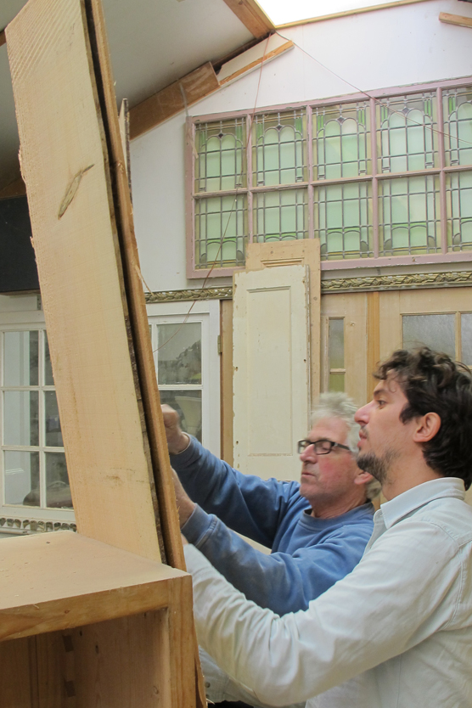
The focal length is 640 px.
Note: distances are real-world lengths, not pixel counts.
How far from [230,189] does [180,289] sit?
0.59m

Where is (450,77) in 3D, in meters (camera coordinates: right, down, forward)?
(1.02, -1.31, 3.17)

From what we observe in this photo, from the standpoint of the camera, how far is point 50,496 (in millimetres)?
3768

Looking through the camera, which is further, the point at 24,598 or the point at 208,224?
the point at 208,224

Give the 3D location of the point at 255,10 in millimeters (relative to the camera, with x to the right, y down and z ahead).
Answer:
(96, -1681, 3254)

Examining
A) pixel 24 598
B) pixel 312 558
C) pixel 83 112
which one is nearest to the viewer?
pixel 24 598

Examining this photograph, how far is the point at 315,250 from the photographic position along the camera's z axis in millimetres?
3248

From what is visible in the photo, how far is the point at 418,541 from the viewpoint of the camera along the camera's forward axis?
37.4 inches

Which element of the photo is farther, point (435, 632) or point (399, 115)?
point (399, 115)

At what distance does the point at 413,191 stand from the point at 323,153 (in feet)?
1.62

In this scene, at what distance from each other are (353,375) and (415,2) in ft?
5.95

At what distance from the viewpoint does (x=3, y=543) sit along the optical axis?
0.77m

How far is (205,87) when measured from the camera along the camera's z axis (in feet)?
11.7

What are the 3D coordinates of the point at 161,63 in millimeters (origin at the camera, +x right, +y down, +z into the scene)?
(-394, -1531, 3474)

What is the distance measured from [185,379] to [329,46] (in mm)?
1850

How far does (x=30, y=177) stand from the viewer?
85 centimetres

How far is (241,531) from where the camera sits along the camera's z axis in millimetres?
1897

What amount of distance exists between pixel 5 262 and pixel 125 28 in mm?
1447

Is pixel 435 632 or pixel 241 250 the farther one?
pixel 241 250

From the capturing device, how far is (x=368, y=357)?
320 cm

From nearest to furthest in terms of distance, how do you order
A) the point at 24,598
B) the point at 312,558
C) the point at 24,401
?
the point at 24,598, the point at 312,558, the point at 24,401

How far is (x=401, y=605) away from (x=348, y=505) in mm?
770

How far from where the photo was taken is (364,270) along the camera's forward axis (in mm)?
3222
